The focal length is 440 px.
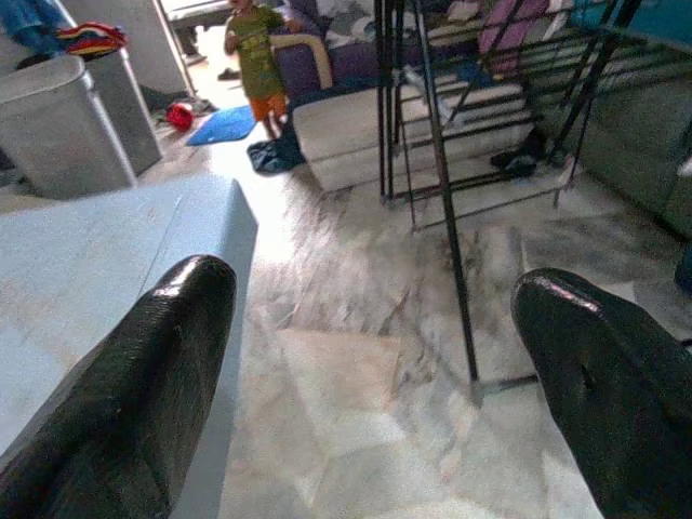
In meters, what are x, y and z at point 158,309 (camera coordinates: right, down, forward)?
(-0.032, 0.008, 0.072)

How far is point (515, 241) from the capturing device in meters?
1.293

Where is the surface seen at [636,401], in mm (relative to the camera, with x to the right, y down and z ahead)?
(41, 20, 63)

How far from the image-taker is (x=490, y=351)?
101.0cm

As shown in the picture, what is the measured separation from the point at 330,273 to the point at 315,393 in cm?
41.0

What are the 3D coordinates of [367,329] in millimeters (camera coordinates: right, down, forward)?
(43, 176, 1126)

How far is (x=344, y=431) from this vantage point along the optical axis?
0.919 metres

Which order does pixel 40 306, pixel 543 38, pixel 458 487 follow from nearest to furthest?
pixel 40 306, pixel 458 487, pixel 543 38

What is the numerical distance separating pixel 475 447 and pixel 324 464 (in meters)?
0.298

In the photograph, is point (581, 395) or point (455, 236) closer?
point (581, 395)

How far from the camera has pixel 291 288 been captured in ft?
4.232

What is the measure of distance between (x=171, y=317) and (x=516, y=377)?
38.82 inches

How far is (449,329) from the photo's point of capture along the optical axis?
108.2cm

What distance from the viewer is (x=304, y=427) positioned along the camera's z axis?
940mm

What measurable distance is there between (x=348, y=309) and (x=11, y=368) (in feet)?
3.341

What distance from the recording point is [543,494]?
0.764m

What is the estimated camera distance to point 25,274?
240mm

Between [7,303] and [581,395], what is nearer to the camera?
[581,395]

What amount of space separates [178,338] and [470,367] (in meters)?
0.881

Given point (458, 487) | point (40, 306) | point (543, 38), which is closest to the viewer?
point (40, 306)

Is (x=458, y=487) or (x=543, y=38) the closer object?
(x=458, y=487)

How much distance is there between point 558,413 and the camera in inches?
3.37

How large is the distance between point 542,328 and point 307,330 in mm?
1090
